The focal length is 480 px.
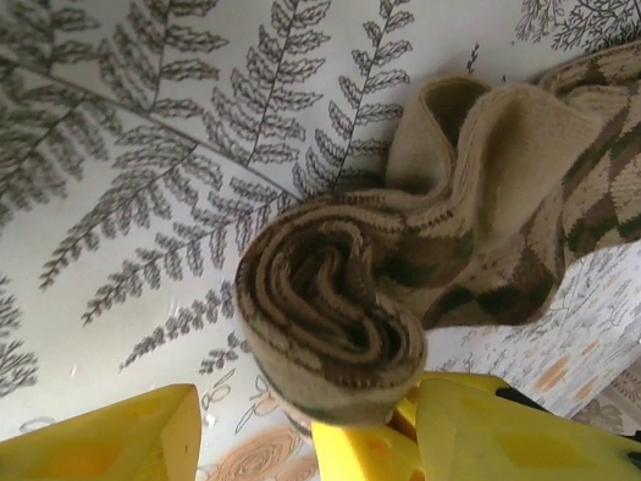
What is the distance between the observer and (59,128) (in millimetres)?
65

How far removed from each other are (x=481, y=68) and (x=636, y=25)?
0.06m

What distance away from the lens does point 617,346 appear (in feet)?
1.61

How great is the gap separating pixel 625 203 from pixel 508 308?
0.157ft

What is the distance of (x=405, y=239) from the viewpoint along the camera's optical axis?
9.7 centimetres

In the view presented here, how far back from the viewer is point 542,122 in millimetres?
94

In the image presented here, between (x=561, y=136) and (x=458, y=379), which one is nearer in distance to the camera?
(x=561, y=136)

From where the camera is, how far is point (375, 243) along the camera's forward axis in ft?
0.32

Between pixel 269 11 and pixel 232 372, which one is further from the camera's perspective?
pixel 232 372

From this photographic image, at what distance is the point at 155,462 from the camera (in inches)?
2.74

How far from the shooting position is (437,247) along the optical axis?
0.10 m

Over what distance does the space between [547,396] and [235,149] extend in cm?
44.4

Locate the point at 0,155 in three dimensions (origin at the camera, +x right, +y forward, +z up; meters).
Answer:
(-0.044, 0.063, 0.012)

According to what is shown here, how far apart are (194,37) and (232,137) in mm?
19

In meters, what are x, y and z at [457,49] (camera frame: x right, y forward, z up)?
(0.029, 0.100, 0.040)

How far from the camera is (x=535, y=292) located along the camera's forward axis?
0.14m

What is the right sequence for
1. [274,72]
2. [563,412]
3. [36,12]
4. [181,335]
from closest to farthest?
[36,12] < [274,72] < [181,335] < [563,412]
